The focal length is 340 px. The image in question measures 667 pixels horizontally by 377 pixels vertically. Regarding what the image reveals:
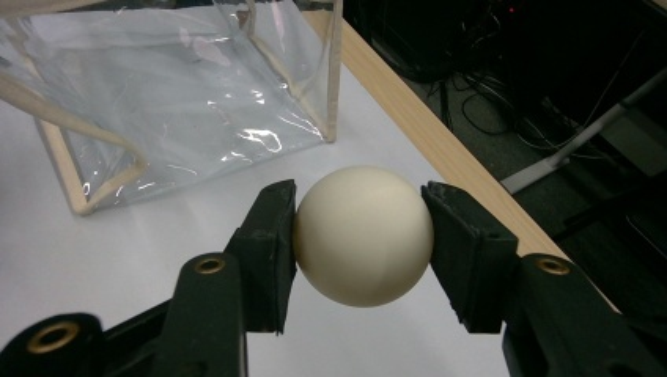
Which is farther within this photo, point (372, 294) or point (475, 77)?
point (475, 77)

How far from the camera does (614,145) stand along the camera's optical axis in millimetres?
1239

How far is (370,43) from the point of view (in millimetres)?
1454

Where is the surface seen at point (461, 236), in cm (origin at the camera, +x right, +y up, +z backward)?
(2.9, -1.1, -7.6)

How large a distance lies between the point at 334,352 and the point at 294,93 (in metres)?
0.286

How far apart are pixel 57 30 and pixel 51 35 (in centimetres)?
1.0

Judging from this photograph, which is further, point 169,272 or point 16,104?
point 169,272

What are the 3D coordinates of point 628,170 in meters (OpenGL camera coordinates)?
(1.257, 0.075, -1.444)

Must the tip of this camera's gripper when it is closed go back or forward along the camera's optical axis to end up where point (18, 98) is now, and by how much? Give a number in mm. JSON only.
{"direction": "forward", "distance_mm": 48}

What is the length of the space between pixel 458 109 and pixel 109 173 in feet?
4.910

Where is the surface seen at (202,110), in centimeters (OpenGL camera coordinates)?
(-13.8, 8.2, -36.0)

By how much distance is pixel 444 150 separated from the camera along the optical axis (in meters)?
0.451

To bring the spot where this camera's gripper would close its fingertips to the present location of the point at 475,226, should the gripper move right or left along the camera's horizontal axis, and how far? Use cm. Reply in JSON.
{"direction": "right", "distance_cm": 2.2}

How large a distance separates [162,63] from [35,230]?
219 mm

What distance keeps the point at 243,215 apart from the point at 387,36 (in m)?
1.481

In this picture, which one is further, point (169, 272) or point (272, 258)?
point (169, 272)

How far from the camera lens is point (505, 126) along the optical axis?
1.545 metres

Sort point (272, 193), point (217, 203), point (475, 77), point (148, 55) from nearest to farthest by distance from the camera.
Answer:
point (272, 193), point (217, 203), point (148, 55), point (475, 77)

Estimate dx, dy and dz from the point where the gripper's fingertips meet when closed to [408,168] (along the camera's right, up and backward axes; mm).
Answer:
(76, 28, -275)

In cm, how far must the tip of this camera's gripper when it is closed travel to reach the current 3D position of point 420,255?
3.2

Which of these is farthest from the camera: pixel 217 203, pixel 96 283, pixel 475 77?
pixel 475 77

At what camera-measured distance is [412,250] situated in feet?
0.273

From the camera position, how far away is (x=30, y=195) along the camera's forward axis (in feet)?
0.872

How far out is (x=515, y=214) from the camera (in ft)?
1.364

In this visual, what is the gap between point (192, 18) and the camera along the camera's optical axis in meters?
0.443

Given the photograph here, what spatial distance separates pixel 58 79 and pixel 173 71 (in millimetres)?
106

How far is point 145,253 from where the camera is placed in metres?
0.263
